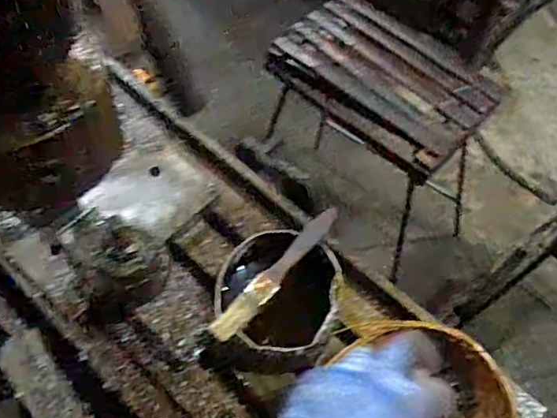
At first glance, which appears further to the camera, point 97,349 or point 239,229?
point 239,229

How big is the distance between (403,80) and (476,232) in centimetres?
70.1

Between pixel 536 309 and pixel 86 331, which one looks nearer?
pixel 86 331

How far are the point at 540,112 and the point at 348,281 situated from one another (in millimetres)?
1493

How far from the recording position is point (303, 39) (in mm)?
1115

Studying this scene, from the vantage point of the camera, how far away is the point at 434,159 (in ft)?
3.199

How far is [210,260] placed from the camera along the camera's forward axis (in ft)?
1.797

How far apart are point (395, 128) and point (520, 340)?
2.551 ft

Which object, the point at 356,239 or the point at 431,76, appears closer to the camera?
the point at 431,76

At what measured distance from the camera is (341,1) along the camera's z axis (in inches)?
48.30

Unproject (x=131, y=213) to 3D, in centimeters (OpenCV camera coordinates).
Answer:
(-14.1, 0.4, 54.8)

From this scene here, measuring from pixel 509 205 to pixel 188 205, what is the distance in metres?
1.343

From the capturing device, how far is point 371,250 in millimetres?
1629

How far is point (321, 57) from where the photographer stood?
3.646 ft

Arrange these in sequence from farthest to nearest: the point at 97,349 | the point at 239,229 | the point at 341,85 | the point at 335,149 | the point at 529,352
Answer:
the point at 335,149 → the point at 529,352 → the point at 341,85 → the point at 239,229 → the point at 97,349

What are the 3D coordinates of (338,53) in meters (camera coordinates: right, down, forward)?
(0.118, -0.306, 1.131)

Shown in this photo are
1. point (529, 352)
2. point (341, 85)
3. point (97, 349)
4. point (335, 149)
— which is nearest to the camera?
point (97, 349)

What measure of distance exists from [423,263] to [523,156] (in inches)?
19.24

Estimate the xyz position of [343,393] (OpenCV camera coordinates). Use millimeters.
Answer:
(36, 102, 316)

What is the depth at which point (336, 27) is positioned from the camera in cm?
116.8

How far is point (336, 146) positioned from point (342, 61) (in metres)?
0.516

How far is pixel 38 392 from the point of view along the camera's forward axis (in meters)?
0.447

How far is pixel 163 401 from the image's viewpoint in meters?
0.475
